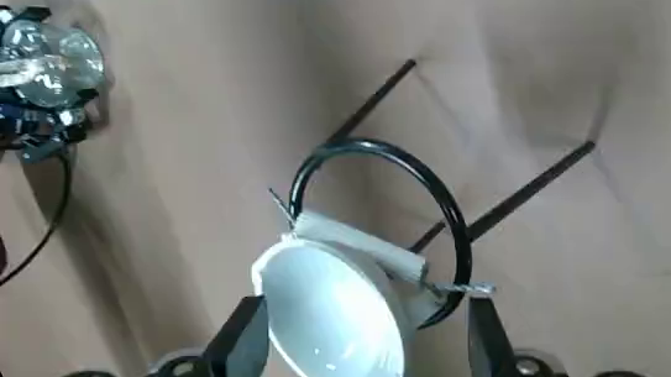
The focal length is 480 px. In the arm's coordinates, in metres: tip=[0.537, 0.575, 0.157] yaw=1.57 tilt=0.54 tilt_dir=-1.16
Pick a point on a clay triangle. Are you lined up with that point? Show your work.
Clay triangle: pixel (360, 240)
Where the gripper would land: (385, 297)
Gap right in the picture ~ -0.018 m
Gap up in the picture ~ 0.011 m
Picture right, in the arm's axes = (cos(yaw), sin(yaw)) = (cos(1.57), sin(1.57)) = (0.001, 1.000)
Picture up, in the arm's axes = (-sin(yaw), cos(yaw)) = (-1.000, 0.001)
Move = gap right * picture right + gap up * picture up = -0.018 * (0.001, 1.000) + 0.011 * (-1.000, 0.001) = (-0.011, -0.018) m
Goal = tip + move = (0.537, 0.575) + (-0.011, -0.018) = (0.526, 0.557) m
Distance to move = sqrt((-0.011)**2 + (-0.018)**2) = 0.021 m
Lined up (within 0.02 m)? 0.021 >= 0.02, so no
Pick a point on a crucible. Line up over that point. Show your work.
Crucible: pixel (331, 326)
Where the gripper would land: (385, 297)
Gap right in the picture ~ -0.023 m
Gap up in the picture ~ -0.021 m
Picture right, in the arm's axes = (cos(yaw), sin(yaw)) = (cos(1.57), sin(1.57)) = (0.001, 1.000)
Picture up, in the arm's axes = (-sin(yaw), cos(yaw)) = (-1.000, 0.001)
Move = gap right * picture right + gap up * picture up = -0.023 * (0.001, 1.000) + (-0.021) * (-1.000, 0.001) = (0.021, -0.023) m
Goal = tip + move = (0.537, 0.575) + (0.021, -0.023) = (0.558, 0.552) m
Distance to move = sqrt(0.021**2 + (-0.023)**2) = 0.031 m
Lined up to begin with (within 0.02 m)? 0.031 >= 0.02, so no
